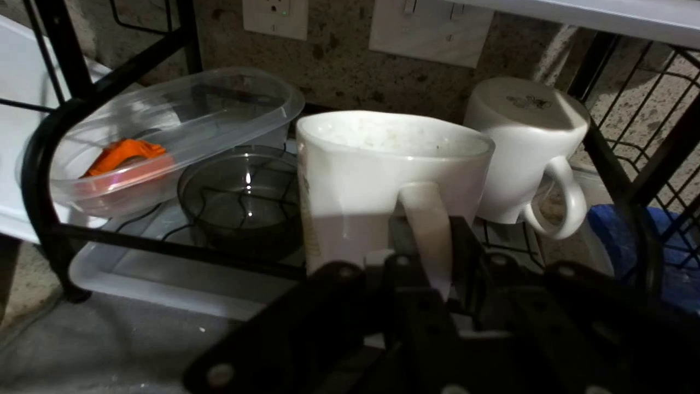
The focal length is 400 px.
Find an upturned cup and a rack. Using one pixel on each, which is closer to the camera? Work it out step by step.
Upturned cup: at (519, 150), depth ≈ 31.5 cm
Rack: at (163, 249), depth ≈ 27.5 cm
Depths: 27.5 < 31.5
Answer: rack
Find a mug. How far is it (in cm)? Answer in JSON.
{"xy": [350, 197], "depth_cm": 17.2}
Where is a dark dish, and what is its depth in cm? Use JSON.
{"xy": [246, 215], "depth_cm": 34.6}
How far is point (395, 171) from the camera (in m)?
0.163
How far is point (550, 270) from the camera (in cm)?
12.2
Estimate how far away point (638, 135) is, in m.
0.428
